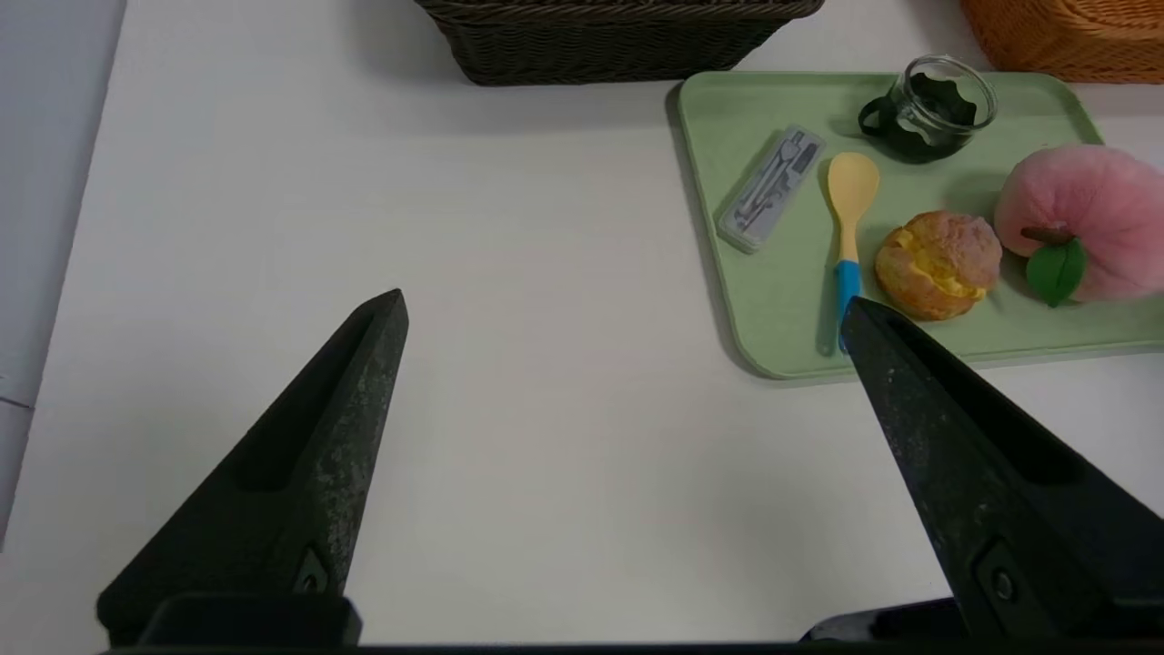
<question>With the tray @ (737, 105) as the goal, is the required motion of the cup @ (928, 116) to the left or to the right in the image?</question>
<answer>Left</answer>
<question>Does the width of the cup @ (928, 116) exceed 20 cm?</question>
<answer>No</answer>
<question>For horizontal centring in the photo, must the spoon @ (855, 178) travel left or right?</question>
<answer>Left</answer>
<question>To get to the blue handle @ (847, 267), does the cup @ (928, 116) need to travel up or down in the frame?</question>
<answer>Down</answer>
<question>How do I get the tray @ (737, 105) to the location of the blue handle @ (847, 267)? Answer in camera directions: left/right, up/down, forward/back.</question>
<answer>Right by 5.9 cm, then down by 14.2 cm, then back by 6.9 cm</answer>
